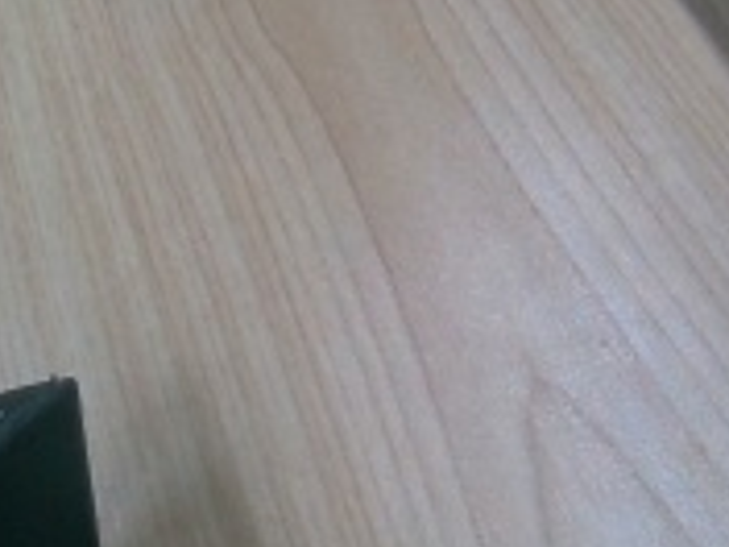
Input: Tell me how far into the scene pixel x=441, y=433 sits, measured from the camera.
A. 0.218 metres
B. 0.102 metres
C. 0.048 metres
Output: B
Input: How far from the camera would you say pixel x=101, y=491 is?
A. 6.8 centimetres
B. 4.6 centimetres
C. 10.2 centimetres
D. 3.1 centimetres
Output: C
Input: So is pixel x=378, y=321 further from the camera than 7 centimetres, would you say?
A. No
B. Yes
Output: B
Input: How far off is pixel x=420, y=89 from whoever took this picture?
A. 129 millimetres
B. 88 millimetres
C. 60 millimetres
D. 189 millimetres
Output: A
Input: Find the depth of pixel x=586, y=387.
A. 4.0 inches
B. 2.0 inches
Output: A
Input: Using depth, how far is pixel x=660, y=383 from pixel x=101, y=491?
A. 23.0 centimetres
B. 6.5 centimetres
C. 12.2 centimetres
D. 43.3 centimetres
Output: B
